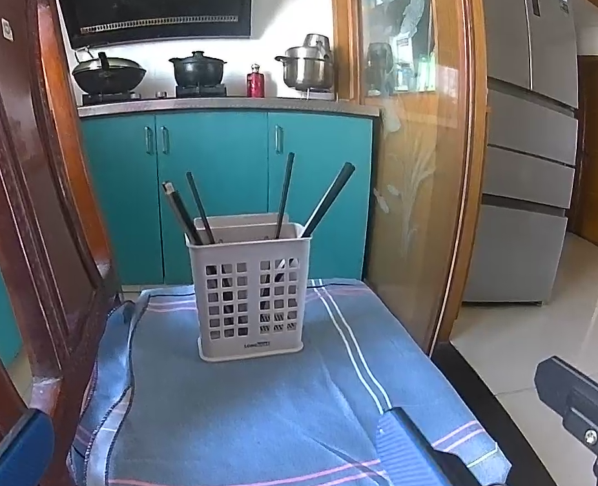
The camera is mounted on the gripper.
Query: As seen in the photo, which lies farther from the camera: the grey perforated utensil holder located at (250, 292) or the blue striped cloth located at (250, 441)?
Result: grey perforated utensil holder
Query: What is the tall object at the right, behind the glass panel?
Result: A silver refrigerator
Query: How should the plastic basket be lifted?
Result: Keep it upright, gripping its sides gently
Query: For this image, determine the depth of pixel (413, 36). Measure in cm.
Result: 120.0
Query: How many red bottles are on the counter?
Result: One
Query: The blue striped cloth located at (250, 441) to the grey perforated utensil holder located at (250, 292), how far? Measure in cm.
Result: 17.5
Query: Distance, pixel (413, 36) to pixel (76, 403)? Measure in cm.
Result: 139.4
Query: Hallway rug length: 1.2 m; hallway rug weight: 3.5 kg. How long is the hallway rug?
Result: 1.2 m
